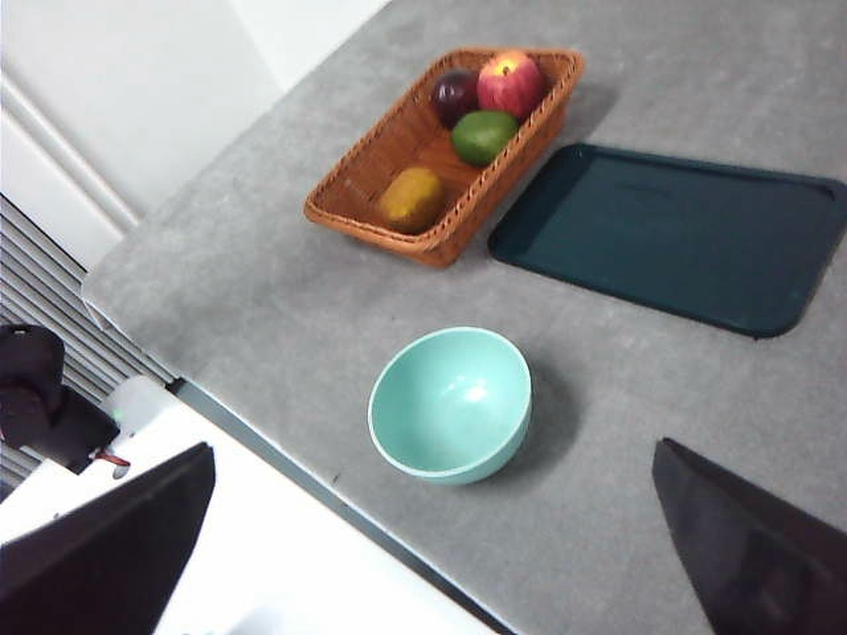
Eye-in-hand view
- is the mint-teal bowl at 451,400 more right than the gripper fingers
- Yes
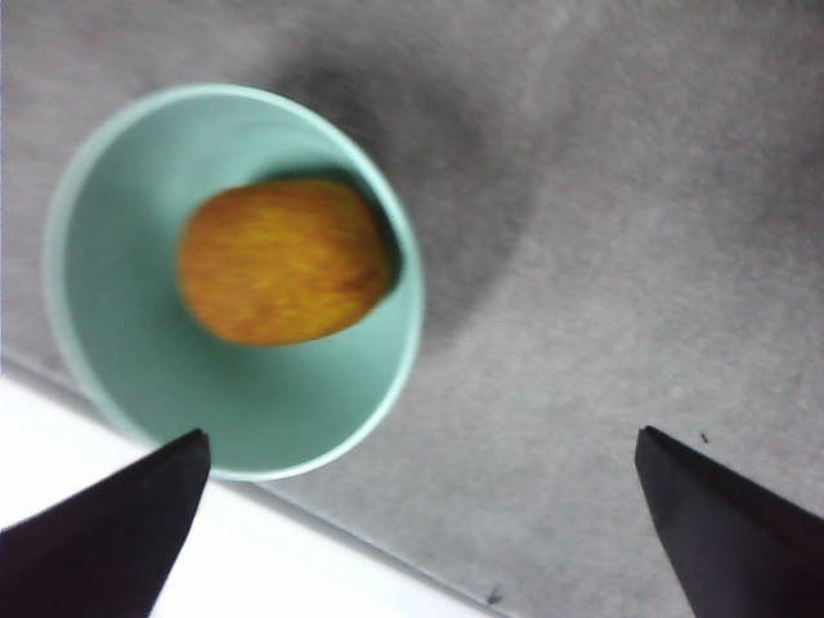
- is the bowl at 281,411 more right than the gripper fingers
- No
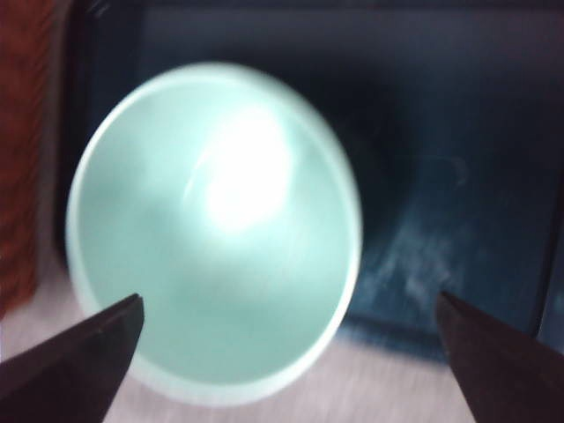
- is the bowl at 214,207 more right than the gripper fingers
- No
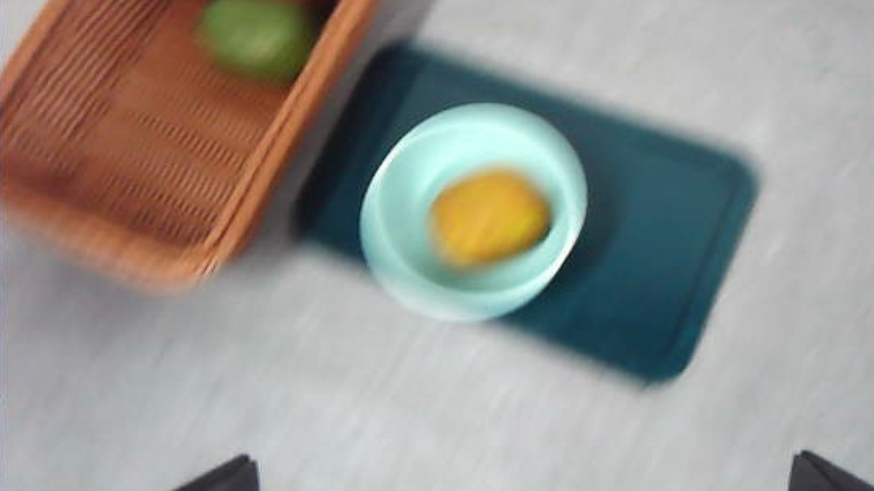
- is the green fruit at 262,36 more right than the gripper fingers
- No
